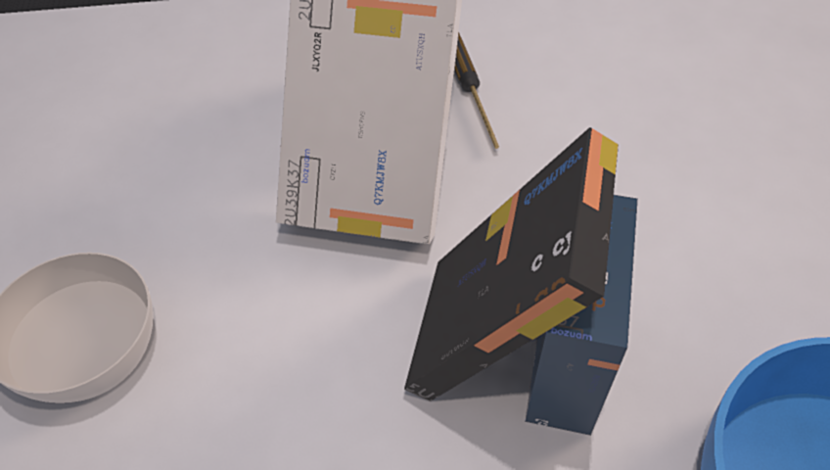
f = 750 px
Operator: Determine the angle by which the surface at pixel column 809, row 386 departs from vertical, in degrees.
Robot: 14
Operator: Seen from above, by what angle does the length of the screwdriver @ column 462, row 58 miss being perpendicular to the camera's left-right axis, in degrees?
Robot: 12
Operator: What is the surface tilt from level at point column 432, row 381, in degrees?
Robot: 90
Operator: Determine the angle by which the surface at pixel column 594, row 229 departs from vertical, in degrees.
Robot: 61
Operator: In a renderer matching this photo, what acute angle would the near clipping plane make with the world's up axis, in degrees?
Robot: 52
